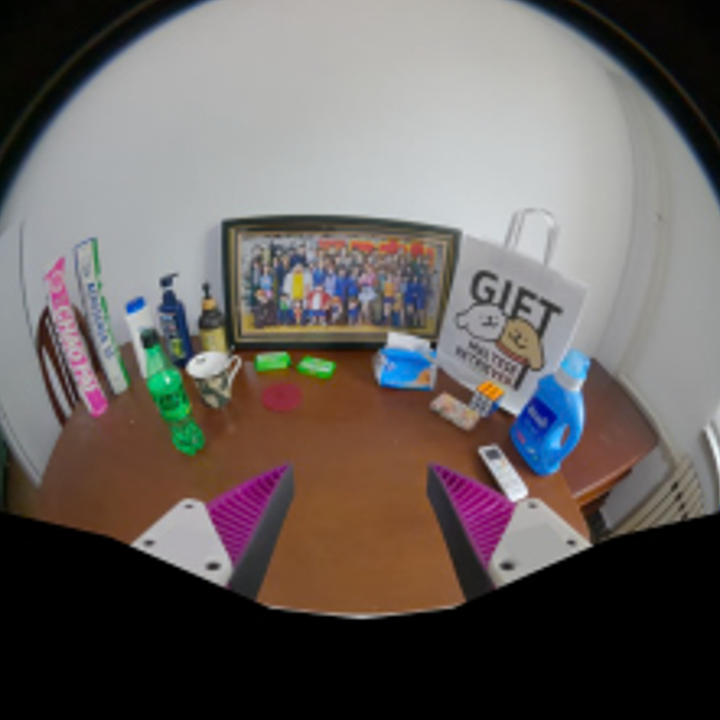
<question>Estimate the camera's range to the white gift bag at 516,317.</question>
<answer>About 21.3 inches from the camera.</answer>
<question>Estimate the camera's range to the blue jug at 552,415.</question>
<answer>About 17.1 inches from the camera.</answer>
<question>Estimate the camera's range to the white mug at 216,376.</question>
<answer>About 20.1 inches from the camera.</answer>
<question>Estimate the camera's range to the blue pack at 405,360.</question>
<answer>About 25.5 inches from the camera.</answer>
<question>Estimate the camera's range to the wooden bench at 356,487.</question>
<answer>About 17.4 inches from the camera.</answer>
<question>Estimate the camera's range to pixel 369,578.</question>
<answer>About 12.1 inches from the camera.</answer>
